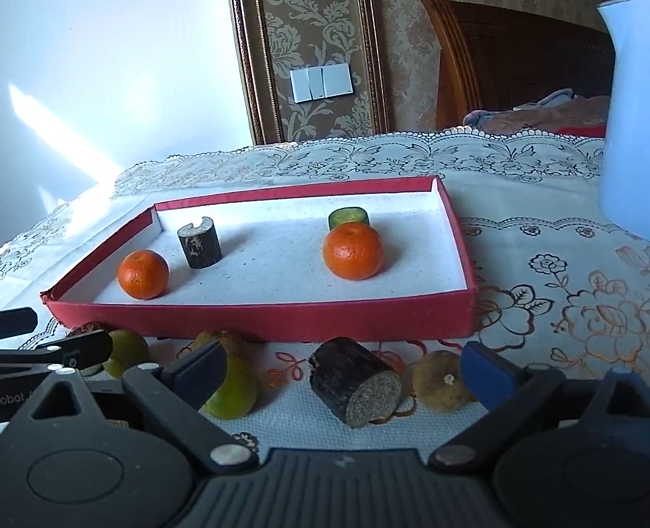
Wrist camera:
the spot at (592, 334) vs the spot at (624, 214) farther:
The spot at (624, 214)
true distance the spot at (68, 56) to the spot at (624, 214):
112.0 centimeters
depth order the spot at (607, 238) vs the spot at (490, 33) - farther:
The spot at (490, 33)
